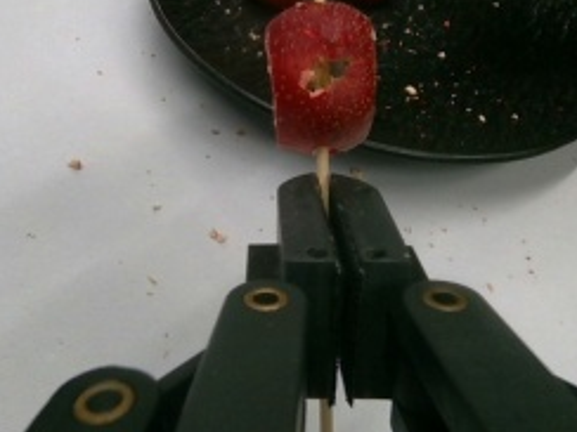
Nearer to camera: the point at (98, 15), or the point at (145, 133)? Closer: the point at (145, 133)
Can you measure the point at (98, 15) to the point at (145, 133)? Best guess: 7 cm.
the depth at the point at (386, 79)? Estimated at 21 cm.
From the camera's viewpoint, is the point at (190, 400) closer in than the point at (490, 289)? (Y/N) Y
What depth does the camera see the point at (143, 331) at? That's 14 cm.
In this picture, how far from the camera is the point at (559, 279)? Approximately 18 cm.
Compute the norm of the vector from the point at (559, 279) to the point at (386, 79). I get 10 cm.
Compute the norm of the vector from the point at (490, 289) to the point at (143, 331). Estimated: 11 cm.
